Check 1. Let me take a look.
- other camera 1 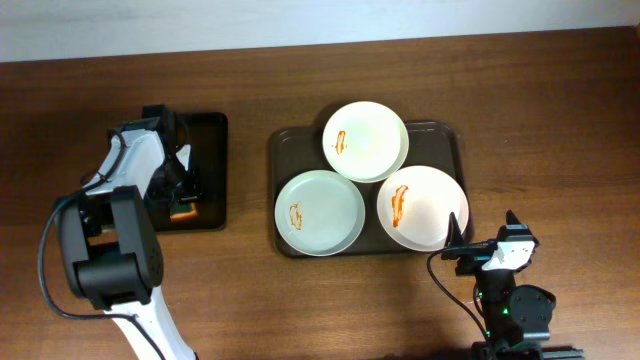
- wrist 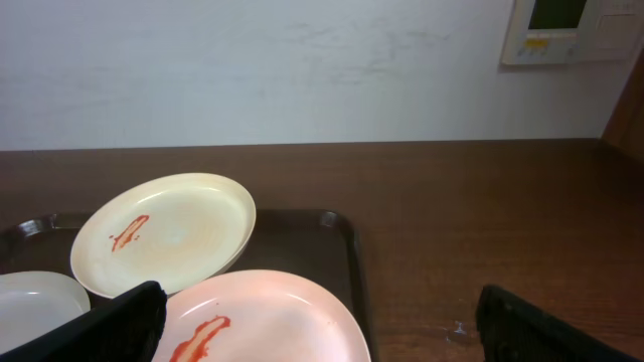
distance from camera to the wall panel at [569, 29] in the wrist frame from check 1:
530 millimetres
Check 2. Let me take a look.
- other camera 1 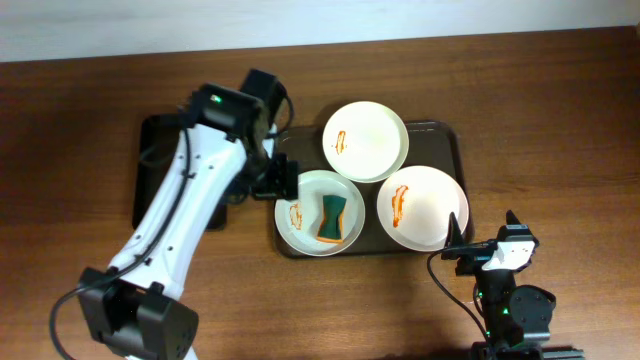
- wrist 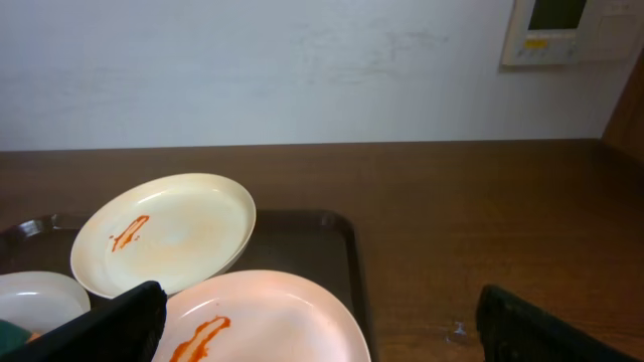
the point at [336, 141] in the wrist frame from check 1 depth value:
632 millimetres
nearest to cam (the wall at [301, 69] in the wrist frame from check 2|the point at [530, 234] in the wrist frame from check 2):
the point at [530, 234] in the wrist frame from check 2
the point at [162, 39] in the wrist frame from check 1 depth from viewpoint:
537 millimetres
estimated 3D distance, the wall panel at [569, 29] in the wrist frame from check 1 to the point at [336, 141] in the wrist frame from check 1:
426 millimetres
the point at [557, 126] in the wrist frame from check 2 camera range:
620 millimetres
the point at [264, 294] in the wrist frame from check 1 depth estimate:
287 millimetres
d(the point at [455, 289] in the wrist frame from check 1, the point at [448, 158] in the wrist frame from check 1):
304 millimetres
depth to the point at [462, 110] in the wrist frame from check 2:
604 millimetres
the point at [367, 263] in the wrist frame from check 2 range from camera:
342 millimetres
